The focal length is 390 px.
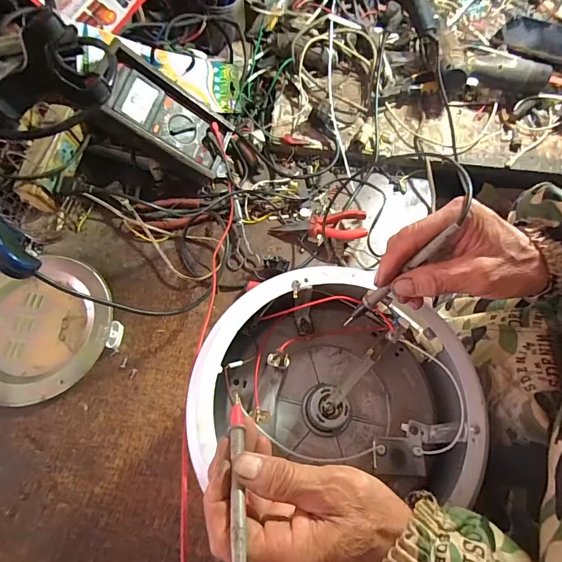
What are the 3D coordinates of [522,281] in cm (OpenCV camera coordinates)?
(17.4, 0.0, 27.8)

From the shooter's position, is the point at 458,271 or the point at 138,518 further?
the point at 138,518

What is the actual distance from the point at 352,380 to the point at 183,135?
0.433 m

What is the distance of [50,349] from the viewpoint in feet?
1.675

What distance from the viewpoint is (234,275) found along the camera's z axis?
1.876 feet

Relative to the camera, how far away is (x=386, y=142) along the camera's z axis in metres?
0.645

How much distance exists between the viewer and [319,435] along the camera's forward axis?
37.7 cm

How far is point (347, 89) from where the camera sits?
688mm

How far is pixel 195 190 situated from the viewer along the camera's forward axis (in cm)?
64.3

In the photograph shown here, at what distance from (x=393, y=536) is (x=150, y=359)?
381 mm

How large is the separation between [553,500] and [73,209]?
0.648 meters

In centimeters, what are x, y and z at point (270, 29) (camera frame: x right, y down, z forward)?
(-2.0, -46.0, 70.6)

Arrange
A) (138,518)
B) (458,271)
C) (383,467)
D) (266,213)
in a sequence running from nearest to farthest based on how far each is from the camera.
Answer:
(458,271), (383,467), (138,518), (266,213)

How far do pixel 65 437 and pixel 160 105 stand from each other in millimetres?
465

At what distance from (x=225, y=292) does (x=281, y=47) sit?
44.0 cm

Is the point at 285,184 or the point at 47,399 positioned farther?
the point at 285,184

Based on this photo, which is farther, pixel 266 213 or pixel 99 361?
pixel 266 213

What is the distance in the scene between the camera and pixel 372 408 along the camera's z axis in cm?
39.1

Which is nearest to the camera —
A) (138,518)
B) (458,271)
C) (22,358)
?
(458,271)

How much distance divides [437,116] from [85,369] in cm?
69.1

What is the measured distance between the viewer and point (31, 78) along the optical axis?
298mm

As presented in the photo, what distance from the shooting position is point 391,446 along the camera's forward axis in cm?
35.8

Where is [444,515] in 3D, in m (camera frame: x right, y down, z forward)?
(0.106, 0.152, 0.251)
